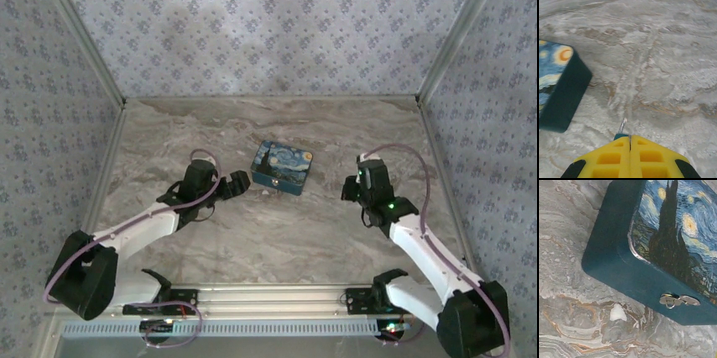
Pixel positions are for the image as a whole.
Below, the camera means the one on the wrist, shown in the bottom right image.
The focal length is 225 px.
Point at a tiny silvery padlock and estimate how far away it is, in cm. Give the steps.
Location: (679, 301)
Endpoints: (659, 301), (699, 301)
Size in the image = 699 - 659 = 40 px
Real size ~ 3.8 cm
Distance from the camera = focal length * real size / size in the image = 225 * 3.8 / 40 = 21.4 cm
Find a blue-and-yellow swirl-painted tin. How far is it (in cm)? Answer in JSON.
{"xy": [684, 232], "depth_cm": 19.6}
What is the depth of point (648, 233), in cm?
17.0
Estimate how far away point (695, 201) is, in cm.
21.7
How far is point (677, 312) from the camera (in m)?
0.240
